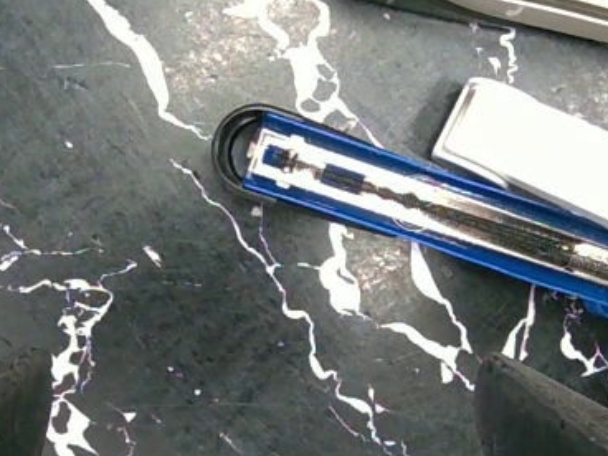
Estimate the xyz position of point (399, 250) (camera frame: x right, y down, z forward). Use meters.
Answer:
(0.032, 0.008, 0.244)

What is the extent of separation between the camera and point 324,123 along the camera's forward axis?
9.30 inches

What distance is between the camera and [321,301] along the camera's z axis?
0.798ft

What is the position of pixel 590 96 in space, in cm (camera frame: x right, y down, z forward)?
(9.5, -4.3, 24.6)

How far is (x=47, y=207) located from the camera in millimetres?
229

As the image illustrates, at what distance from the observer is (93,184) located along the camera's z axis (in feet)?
0.755

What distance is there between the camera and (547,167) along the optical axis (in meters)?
0.207

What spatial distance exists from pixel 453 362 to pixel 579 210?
0.071 meters

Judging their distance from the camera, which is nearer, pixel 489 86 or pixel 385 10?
pixel 489 86

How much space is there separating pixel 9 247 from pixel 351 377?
123mm

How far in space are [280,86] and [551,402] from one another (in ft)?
0.491

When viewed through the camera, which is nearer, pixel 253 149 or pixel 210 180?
pixel 253 149

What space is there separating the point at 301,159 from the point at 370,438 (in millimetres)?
106

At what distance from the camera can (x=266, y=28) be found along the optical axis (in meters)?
0.231

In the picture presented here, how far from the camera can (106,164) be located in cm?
23.0

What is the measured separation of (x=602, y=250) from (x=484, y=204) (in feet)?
0.131

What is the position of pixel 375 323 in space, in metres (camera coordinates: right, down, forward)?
(0.025, 0.033, 0.246)

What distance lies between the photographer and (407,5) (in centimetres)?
22.8

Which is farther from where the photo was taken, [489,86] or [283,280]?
[283,280]

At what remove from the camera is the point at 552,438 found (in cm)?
11.0

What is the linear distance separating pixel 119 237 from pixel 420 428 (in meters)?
0.125
